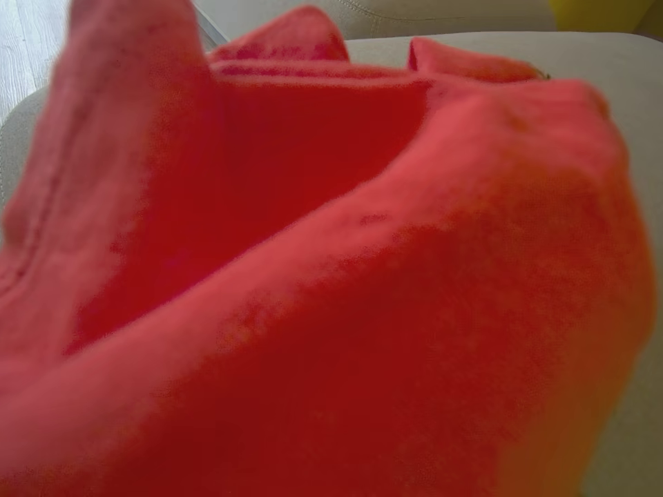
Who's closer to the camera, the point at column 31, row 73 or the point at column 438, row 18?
point at column 438, row 18
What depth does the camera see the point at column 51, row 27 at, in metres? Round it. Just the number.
1.01
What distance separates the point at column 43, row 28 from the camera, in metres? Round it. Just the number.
1.00
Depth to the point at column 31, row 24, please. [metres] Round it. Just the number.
1.01
